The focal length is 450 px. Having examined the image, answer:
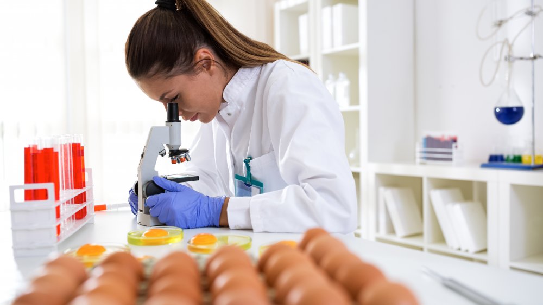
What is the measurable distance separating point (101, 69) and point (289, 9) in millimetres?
1414

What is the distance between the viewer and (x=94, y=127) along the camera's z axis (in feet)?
9.92

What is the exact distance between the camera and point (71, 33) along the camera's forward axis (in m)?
2.96

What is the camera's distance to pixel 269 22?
363 centimetres

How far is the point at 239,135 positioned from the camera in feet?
4.83

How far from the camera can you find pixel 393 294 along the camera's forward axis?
0.43 meters

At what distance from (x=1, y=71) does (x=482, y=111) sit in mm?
2815

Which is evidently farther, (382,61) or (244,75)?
(382,61)

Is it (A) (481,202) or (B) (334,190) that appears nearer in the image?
(B) (334,190)

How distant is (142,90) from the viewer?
135 cm

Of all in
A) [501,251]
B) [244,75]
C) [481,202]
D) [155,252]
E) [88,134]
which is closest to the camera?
[155,252]

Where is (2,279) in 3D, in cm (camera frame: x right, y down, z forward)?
(-45, 21, 75)

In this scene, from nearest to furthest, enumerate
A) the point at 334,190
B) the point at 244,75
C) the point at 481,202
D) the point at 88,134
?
the point at 334,190, the point at 244,75, the point at 481,202, the point at 88,134

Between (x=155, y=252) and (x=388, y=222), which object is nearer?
(x=155, y=252)

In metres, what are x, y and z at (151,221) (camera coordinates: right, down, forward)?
(-0.30, 0.17, 1.14)

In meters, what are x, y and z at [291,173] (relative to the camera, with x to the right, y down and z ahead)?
(0.05, 0.05, 1.16)

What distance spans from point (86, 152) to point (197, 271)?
8.74ft

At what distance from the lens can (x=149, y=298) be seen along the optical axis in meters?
0.49

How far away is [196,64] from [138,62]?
16 cm

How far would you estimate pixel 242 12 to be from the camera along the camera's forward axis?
3.53m

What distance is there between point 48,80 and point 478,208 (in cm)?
261

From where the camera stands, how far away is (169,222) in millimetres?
1113

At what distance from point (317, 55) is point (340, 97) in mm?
355
